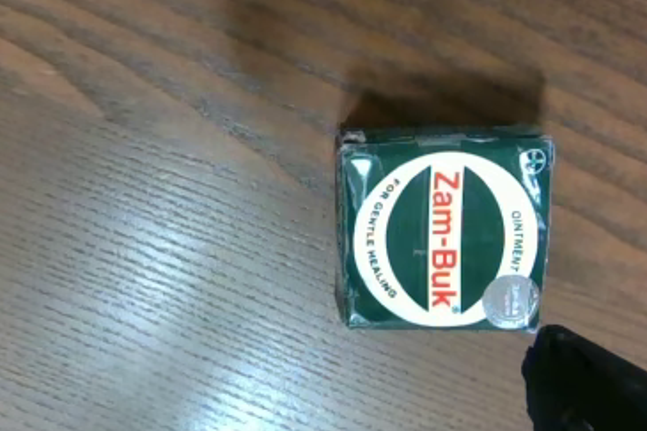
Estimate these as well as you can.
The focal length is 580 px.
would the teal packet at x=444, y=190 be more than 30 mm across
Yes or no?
Yes
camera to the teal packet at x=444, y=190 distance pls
Roughly 174 mm
